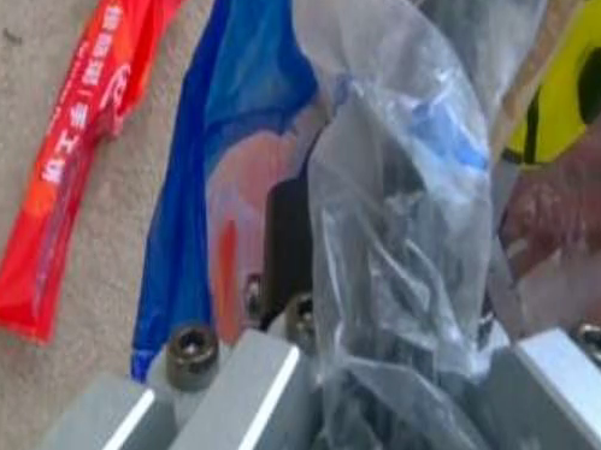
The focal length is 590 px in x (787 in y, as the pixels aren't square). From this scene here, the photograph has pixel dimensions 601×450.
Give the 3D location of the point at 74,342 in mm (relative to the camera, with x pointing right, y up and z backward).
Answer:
(-151, -58, -394)

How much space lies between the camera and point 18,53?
1.277 ft

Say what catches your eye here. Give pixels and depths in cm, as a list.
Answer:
- red wrapper [81, 126]: 37.6 cm

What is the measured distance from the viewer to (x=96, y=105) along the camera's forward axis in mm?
378

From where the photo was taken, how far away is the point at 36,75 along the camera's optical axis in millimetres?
394

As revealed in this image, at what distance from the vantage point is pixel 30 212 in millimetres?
363

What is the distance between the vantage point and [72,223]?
39.9 centimetres

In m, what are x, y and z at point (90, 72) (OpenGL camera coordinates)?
(-0.139, 0.076, -0.383)

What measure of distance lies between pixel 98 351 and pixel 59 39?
165 mm

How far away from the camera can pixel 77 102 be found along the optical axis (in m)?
0.379

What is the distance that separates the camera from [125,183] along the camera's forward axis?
421 mm

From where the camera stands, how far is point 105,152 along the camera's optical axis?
415mm
